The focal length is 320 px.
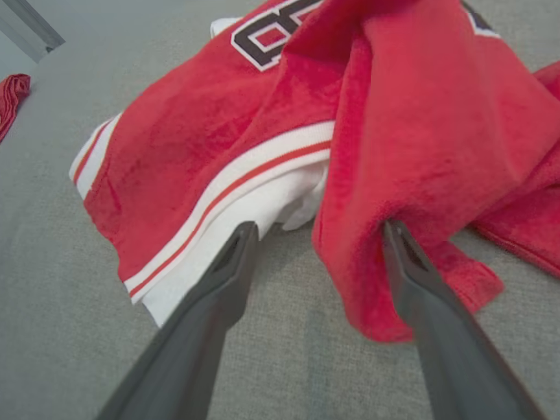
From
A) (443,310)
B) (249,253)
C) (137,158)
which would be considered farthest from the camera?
(137,158)

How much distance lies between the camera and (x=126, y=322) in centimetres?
20.0

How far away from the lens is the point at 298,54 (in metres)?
0.157

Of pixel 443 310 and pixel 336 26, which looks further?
pixel 336 26

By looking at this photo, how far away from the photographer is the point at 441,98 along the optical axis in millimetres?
100

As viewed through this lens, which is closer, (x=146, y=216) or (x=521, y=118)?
(x=521, y=118)

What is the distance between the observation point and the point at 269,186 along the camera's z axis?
5.64 inches

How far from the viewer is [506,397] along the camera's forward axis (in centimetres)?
5.2

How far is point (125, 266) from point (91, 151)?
0.236 ft

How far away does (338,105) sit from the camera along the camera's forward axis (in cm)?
14.2

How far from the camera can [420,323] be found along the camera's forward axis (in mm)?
75

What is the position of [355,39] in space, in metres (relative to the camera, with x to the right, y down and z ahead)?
(0.034, -0.076, 0.139)

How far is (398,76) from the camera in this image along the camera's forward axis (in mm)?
109

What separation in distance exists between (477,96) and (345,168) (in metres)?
0.050

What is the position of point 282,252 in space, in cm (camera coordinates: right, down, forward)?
(0.2, 2.3, 17.4)

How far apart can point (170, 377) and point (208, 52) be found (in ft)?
0.546

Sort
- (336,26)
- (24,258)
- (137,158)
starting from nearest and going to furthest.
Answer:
(336,26), (137,158), (24,258)

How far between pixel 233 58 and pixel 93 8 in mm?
916

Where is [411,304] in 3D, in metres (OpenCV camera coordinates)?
(0.034, 0.024, 0.079)

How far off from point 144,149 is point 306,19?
11.1 cm

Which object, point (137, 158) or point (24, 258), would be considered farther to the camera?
point (24, 258)

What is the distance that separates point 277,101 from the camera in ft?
0.499
